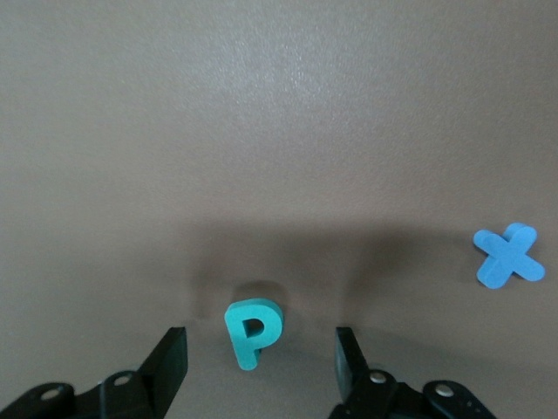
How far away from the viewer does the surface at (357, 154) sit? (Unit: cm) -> 14.7
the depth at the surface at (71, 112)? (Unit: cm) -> 15.4
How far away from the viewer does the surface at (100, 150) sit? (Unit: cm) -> 15.6
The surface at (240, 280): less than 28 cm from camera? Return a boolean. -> true
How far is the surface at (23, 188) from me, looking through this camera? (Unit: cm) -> 16.2
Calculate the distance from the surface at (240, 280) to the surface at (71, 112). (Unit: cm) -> 11.0
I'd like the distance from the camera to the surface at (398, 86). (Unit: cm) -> 14.1
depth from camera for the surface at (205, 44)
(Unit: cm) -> 14.5
